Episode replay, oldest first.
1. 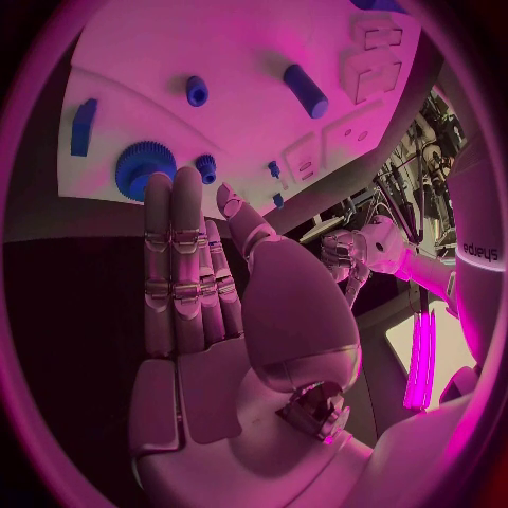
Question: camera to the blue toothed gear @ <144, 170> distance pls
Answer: Around 9.2 cm

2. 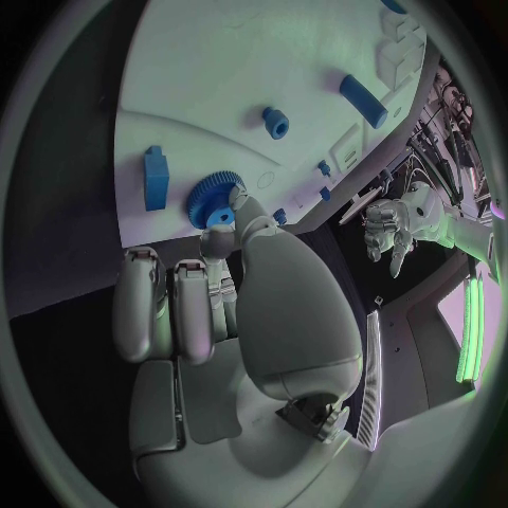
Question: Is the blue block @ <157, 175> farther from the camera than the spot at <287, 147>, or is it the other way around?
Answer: The spot at <287, 147>

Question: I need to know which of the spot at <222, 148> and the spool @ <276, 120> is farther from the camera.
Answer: The spot at <222, 148>

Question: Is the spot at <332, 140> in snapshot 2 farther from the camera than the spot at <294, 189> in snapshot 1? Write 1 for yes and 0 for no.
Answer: 0

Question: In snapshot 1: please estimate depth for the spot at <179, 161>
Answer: Around 12.5 cm

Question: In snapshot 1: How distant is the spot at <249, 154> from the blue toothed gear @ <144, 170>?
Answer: Around 11.7 cm

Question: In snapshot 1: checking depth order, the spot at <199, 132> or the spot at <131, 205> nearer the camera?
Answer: The spot at <199, 132>

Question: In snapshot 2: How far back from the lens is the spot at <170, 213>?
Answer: Around 12.0 cm

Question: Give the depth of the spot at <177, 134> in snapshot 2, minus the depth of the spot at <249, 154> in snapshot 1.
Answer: -9.2 cm

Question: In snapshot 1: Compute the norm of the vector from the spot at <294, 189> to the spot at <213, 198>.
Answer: Around 18.5 cm

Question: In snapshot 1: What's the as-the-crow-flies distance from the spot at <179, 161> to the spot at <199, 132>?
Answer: Around 3.4 cm

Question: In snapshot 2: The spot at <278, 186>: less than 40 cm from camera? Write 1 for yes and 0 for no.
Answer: 1

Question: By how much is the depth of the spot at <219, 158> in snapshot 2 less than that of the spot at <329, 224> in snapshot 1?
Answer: 133.9 cm

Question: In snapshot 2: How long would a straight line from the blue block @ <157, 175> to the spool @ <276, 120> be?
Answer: Around 6.8 cm

